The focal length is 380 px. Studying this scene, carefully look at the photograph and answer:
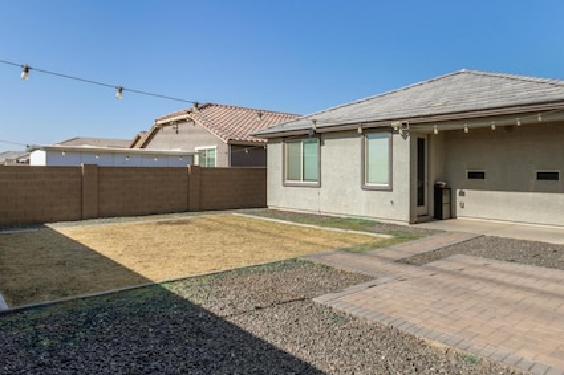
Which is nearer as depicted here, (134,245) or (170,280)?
(170,280)

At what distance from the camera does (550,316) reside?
3989 millimetres

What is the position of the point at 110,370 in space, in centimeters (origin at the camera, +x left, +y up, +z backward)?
(130, -141, -333)

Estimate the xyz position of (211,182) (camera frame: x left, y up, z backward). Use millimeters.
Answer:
(2725, 259, -15962)

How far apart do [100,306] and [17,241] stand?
251 inches

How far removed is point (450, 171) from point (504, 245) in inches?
169

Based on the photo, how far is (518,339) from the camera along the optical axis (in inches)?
136

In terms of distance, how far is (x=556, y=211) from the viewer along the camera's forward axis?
30.4 ft

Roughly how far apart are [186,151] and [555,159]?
1775 centimetres

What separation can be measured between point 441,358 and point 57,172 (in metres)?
13.0

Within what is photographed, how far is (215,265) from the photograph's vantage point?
22.5ft

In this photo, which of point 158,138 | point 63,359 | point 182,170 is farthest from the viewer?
point 158,138

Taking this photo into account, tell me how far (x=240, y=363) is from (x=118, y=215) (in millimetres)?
12089

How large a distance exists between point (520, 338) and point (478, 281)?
195 cm

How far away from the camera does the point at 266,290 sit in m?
5.28

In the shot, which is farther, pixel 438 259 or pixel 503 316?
pixel 438 259

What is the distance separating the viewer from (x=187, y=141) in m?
22.9

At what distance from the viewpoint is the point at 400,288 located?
5168 millimetres

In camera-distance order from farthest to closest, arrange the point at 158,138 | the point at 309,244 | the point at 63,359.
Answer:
the point at 158,138 → the point at 309,244 → the point at 63,359

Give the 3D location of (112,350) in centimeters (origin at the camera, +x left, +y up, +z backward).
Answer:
(144, -140, -370)

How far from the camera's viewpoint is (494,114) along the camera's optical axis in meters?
8.34

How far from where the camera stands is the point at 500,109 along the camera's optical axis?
8.17 m

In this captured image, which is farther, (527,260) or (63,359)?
(527,260)
